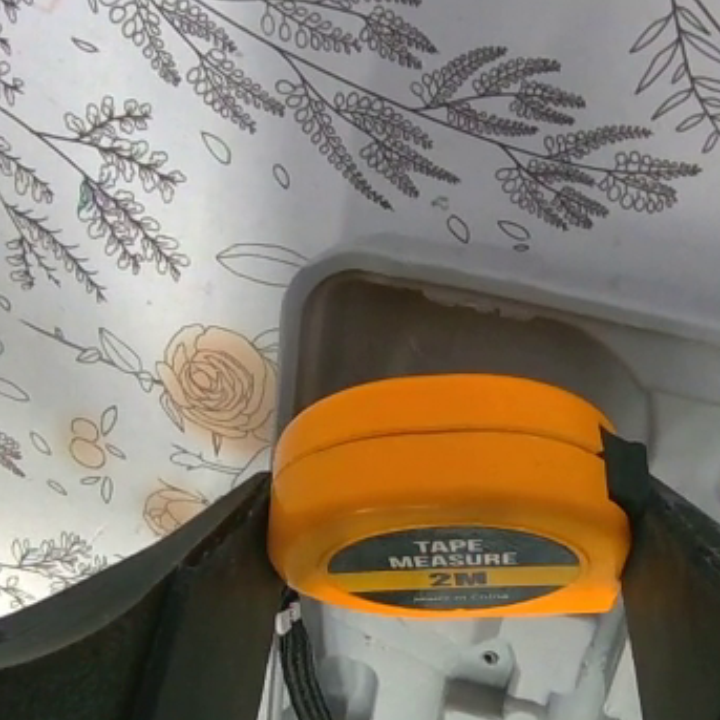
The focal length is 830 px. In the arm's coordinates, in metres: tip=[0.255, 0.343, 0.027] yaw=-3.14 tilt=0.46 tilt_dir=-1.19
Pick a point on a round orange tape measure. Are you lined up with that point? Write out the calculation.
Round orange tape measure: at (437, 494)
Going straight down, the gripper lands at: (452, 489)
Gap right in the picture ≈ 0.004 m
Gap up in the picture ≈ 0.018 m
Picture right, in the arm's axes = (cos(yaw), sin(yaw)) = (cos(-3.14), sin(-3.14)) = (-1.000, -0.002)
Picture up, in the arm's axes = (-sin(yaw), cos(yaw)) = (0.002, -1.000)
Move = gap right × picture right + gap up × picture up = 0.004 × (-1.000, -0.002) + 0.018 × (0.002, -1.000) = (-0.004, -0.018) m
Target = tip + move = (0.255, 0.343) + (-0.004, -0.018) = (0.251, 0.325) m
Distance to move = √((-0.004)² + (-0.018)²) = 0.018 m
Lined up (within 0.02 m)? 0.018 < 0.02, so yes
